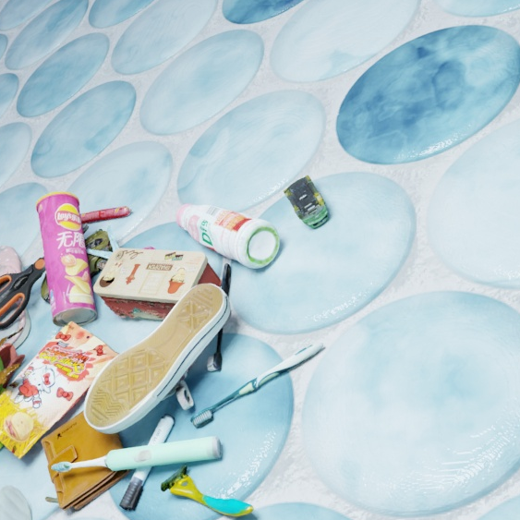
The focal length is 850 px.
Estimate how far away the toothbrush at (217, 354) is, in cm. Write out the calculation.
Edges: (230, 259), (212, 371)
Real size parallel to the image plane ~ 15.4 cm
Apparent size = sqrt((230 - 212)**2 + (371 - 259)**2) = 113 px
Distance = focal length * real size / apparent size = 850 * 15.4 / 113 = 115.8 cm
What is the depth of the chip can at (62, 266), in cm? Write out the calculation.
Edges: (55, 192), (75, 322)
Real size parallel to the image plane ~ 20.7 cm
Apparent size = sqrt((75 - 55)**2 + (322 - 192)**2) = 132 px
Distance = focal length * real size / apparent size = 850 * 20.7 / 132 = 133.3 cm
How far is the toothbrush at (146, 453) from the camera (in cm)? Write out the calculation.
Edges: (51, 470), (221, 446)
Real size parallel to the image plane ~ 21.0 cm
Apparent size = sqrt((221 - 51)**2 + (470 - 446)**2) = 172 px
Distance = focal length * real size / apparent size = 850 * 21.0 / 172 = 103.8 cm
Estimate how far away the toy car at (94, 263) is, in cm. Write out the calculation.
Edges: (109, 236), (45, 301)
Real size parallel to the image plane ~ 15.2 cm
Apparent size = sqrt((109 - 45)**2 + (301 - 236)**2) = 91 px
Distance = focal length * real size / apparent size = 850 * 15.2 / 91 = 142.0 cm
